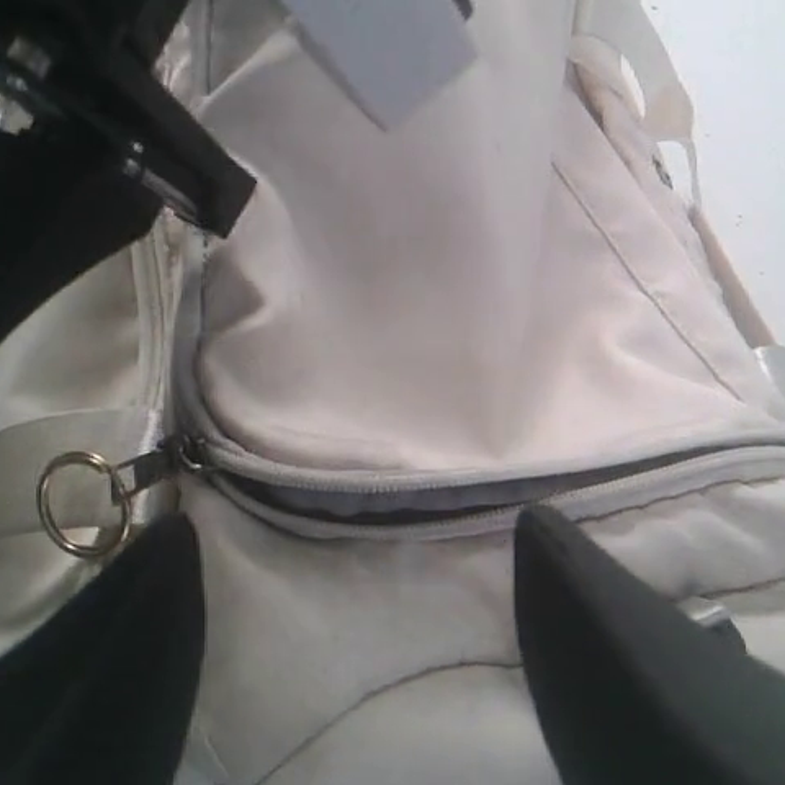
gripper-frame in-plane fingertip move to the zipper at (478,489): right by 4.4 cm, down by 6.0 cm
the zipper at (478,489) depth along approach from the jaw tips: 13.4 cm
